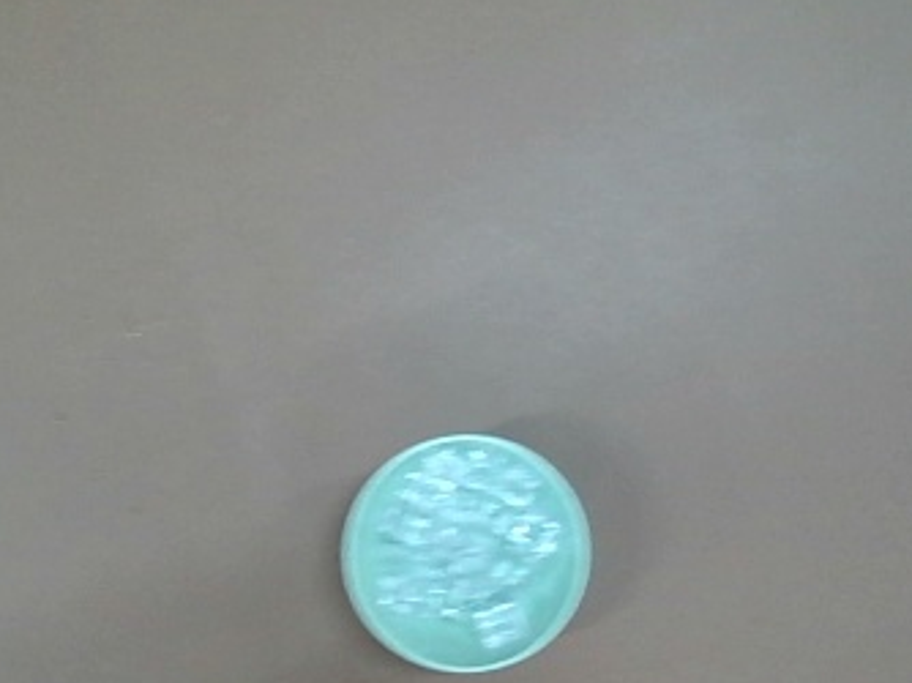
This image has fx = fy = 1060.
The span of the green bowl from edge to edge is 0.139 m.
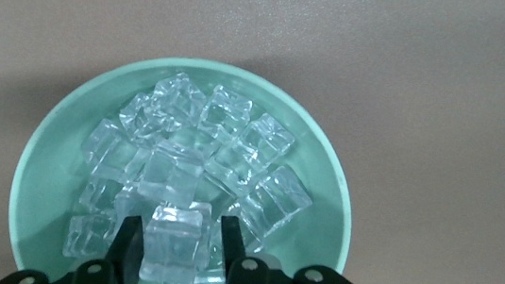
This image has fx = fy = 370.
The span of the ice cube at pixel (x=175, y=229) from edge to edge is 0.022 m.
